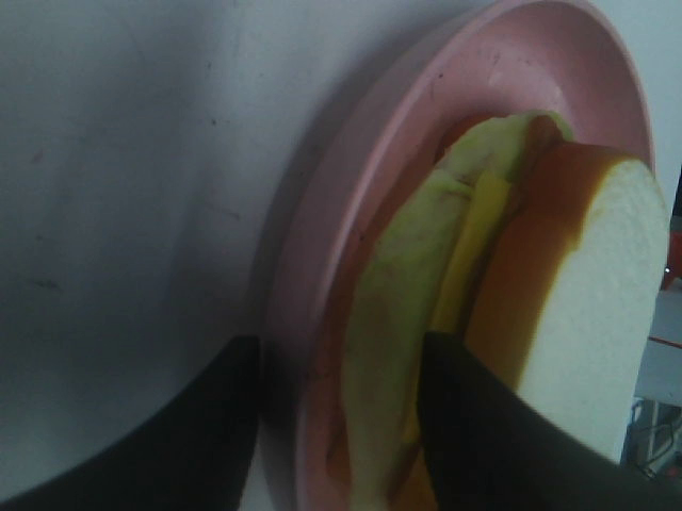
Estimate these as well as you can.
How far should the end effector advance along its axis to be level with the sandwich @ 501,320?
2.3 cm
I need to line up with the sandwich @ 501,320. How far sideways?
A: right: 4.3 cm
B: left: 4.3 cm
A: right: 4.3 cm
